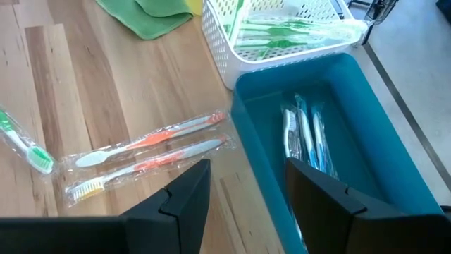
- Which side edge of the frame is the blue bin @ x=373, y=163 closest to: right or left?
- right
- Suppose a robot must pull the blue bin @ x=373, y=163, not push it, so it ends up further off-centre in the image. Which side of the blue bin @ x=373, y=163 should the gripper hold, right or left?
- right
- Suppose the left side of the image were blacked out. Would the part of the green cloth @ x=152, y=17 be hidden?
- yes
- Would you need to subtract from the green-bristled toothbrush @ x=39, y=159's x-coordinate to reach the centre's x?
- no
